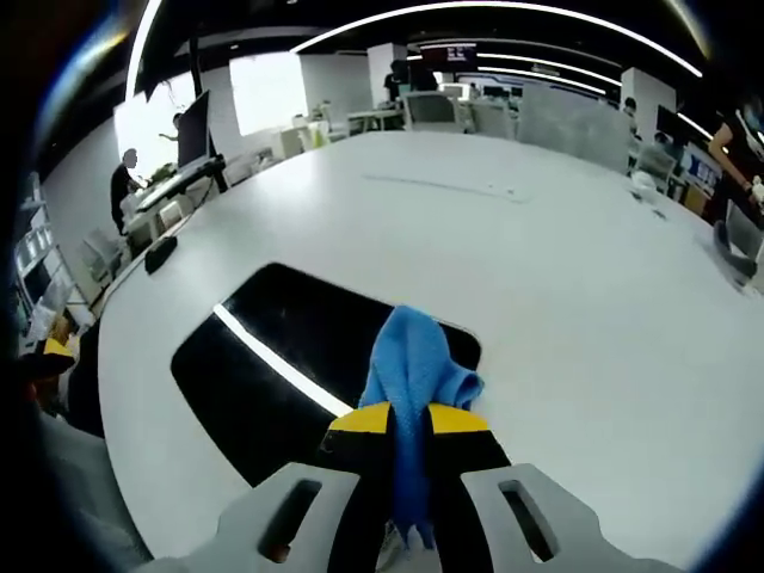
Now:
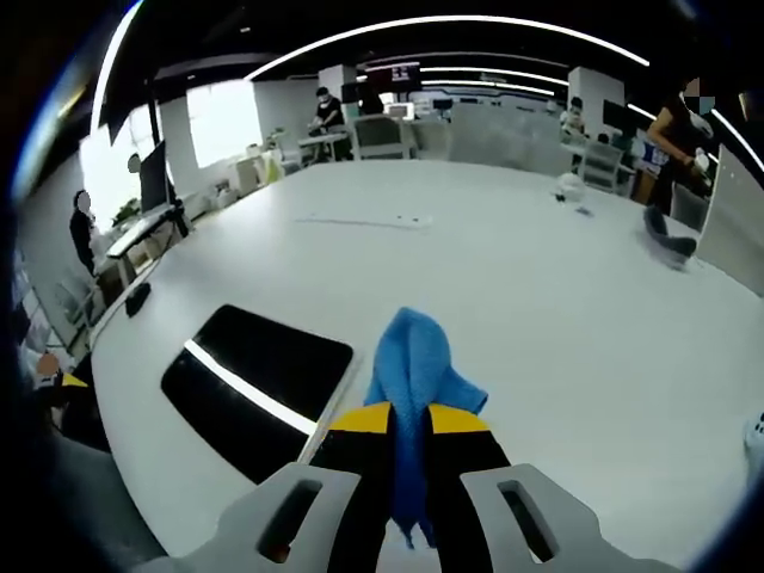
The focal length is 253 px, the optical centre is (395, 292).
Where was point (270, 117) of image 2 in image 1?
[316, 90]
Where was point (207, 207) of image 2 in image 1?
[248, 174]
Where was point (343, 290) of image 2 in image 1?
[438, 258]
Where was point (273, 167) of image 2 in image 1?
[320, 138]
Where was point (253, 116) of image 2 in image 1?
[299, 88]
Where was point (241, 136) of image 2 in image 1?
[286, 107]
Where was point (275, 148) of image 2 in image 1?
[321, 119]
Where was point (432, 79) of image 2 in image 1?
[483, 65]
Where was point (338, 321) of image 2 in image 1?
[439, 298]
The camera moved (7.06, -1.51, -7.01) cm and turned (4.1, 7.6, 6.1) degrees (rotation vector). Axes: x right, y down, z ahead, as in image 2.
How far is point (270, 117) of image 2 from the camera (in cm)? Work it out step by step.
Match in image 1: (316, 90)
Lens distortion: too large to triangulate
Estimated depth ≈ 392.4 cm
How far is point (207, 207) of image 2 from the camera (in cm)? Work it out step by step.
Match in image 1: (248, 174)
Lens distortion: too large to triangulate
Estimated depth ≈ 363.9 cm
